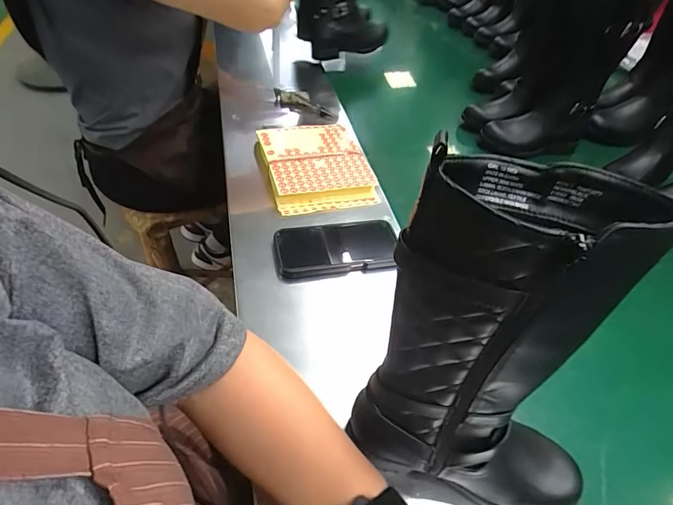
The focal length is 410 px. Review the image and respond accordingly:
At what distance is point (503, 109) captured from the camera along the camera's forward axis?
0.886m

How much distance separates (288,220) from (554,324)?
0.413m

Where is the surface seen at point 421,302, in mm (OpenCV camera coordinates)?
(51, 30, 243)

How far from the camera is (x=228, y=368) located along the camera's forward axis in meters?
0.307

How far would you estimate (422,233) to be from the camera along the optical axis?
0.701ft

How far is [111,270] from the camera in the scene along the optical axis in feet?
0.826

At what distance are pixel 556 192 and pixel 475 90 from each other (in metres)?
0.912

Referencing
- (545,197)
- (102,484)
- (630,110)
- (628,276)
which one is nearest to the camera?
(102,484)

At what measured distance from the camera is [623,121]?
897 mm

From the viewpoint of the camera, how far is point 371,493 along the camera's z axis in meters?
0.281

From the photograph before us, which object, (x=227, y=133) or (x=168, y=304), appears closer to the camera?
(x=168, y=304)

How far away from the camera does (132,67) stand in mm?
682

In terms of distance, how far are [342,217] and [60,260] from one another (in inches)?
16.65

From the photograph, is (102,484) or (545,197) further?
(545,197)

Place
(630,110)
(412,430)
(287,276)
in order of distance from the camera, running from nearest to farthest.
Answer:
(412,430)
(287,276)
(630,110)

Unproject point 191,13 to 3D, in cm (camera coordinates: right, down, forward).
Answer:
(-22.5, -37.0, 62.8)

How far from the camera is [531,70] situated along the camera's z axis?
84.3 centimetres

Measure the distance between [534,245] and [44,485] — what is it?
0.765 feet

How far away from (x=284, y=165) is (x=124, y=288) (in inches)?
16.45

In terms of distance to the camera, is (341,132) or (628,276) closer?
(628,276)

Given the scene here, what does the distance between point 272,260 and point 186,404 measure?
0.248m

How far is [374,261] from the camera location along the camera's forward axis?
21.04 inches

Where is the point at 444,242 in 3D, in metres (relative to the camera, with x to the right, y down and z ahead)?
(0.054, -0.005, 0.203)
